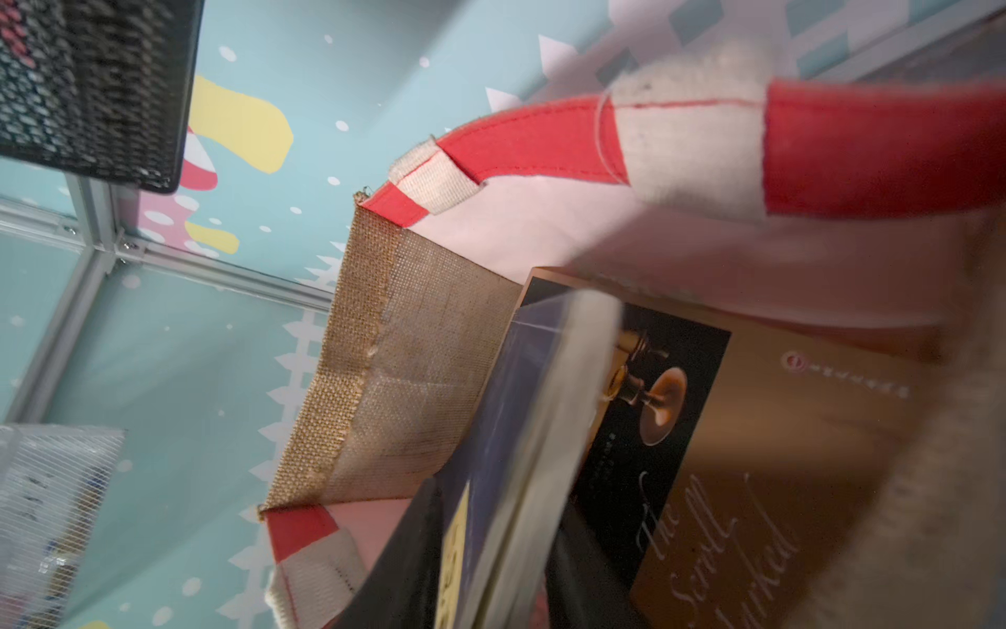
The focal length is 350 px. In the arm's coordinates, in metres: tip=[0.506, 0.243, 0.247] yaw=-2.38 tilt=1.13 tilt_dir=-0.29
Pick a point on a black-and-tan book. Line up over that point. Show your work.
Black-and-tan book: pixel (735, 462)
Where the gripper would land: (665, 497)
Error right in the picture ≈ 0.032 m
Error up in the picture ≈ 0.013 m
Picture right, in the arm's axes = (cos(yaw), sin(yaw)) = (cos(-2.38), sin(-2.38)) = (-0.724, -0.690)
Picture up, in the arm's axes = (-sin(yaw), cos(yaw)) = (0.690, -0.724)
Move = error right × picture right + error up × picture up = 0.032 × (-0.724, -0.690) + 0.013 × (0.690, -0.724) = (-0.014, -0.031) m
Goal = tip + move = (0.506, 0.243) + (-0.014, -0.031) = (0.492, 0.212) m
Distance to move = √((-0.014)² + (-0.031)²) = 0.034 m
Lined up to begin with (within 0.02 m)? 0.034 ≥ 0.02, so no
